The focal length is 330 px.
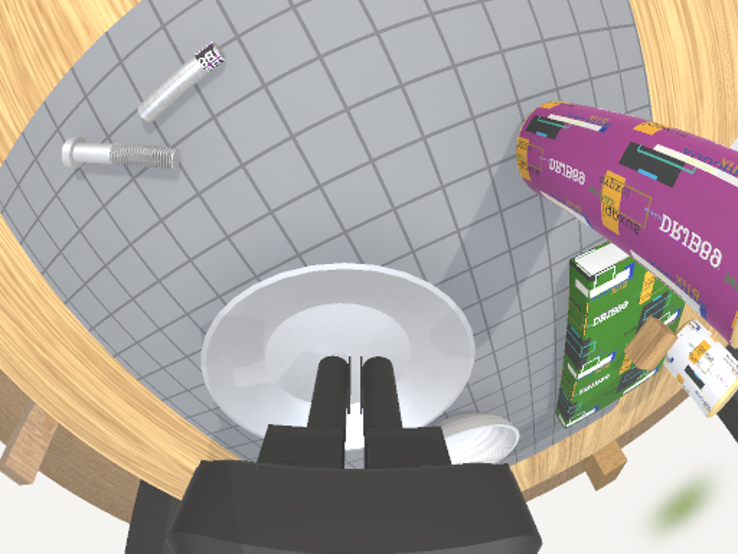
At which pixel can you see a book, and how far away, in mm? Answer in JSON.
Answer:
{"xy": [607, 329], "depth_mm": 201}

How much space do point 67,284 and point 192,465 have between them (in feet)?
0.743

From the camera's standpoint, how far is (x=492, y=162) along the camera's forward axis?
15.1cm

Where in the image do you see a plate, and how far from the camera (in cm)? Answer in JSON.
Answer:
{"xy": [343, 321], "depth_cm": 18.5}

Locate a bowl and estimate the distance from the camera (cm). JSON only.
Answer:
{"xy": [479, 440], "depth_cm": 28.3}

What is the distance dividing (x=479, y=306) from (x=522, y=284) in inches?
1.25

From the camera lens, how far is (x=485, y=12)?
110 millimetres

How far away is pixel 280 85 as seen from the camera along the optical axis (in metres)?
0.121

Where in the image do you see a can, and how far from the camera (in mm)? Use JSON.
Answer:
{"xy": [645, 196], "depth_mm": 73}

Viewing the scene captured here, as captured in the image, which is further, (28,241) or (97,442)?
(97,442)

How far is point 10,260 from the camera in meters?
0.132

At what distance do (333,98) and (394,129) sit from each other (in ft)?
0.099

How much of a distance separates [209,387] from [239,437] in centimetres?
10.1

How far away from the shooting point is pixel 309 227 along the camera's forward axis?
15.8cm

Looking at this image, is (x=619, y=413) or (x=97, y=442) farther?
(x=619, y=413)

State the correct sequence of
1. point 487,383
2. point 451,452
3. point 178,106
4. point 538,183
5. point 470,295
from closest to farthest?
point 178,106 → point 538,183 → point 470,295 → point 487,383 → point 451,452

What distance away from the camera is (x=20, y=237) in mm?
127

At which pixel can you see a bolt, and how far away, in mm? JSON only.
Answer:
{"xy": [118, 155], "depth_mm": 111}

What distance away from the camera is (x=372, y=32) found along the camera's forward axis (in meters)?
0.113

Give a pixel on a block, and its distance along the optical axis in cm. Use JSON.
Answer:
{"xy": [650, 344], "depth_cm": 19.8}

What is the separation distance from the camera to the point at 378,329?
19.2 cm

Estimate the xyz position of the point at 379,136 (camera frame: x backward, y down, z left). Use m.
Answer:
(-0.139, -0.063, -0.005)

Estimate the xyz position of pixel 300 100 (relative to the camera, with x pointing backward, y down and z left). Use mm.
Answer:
(-126, -76, 29)
